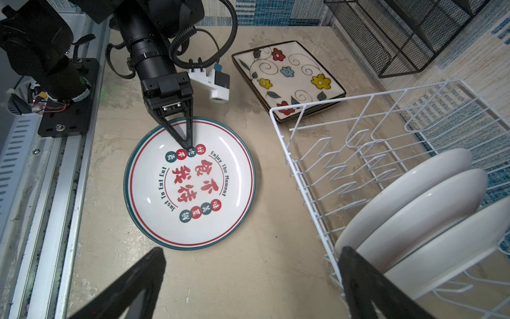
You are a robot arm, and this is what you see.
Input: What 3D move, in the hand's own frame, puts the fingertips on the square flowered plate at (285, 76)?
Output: 80 mm right / 57 mm up / 419 mm forward
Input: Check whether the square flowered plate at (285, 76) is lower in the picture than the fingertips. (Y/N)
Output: N
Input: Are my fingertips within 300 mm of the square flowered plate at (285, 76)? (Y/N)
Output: N
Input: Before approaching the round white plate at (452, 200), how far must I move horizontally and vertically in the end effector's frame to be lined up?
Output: 188 mm right / 21 mm down
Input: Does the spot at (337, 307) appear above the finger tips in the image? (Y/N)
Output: N
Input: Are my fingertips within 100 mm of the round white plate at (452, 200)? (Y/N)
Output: N
